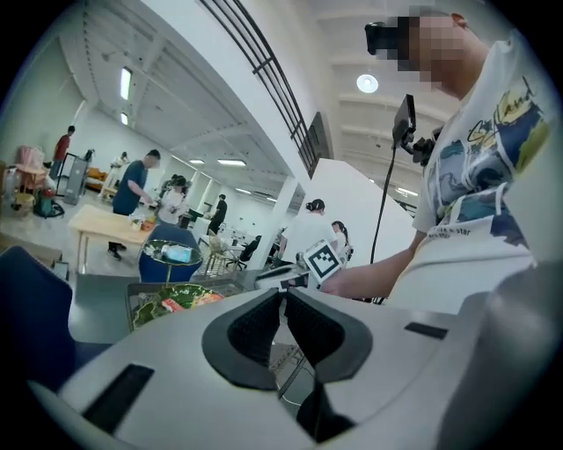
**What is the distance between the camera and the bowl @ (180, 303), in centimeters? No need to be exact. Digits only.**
26

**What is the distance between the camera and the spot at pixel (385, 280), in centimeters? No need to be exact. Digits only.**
25

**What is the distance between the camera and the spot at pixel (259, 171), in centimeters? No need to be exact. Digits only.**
419

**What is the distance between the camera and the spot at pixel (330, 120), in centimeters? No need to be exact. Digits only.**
373

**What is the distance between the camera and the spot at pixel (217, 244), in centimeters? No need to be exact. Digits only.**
158

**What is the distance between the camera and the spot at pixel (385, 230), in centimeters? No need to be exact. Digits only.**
282

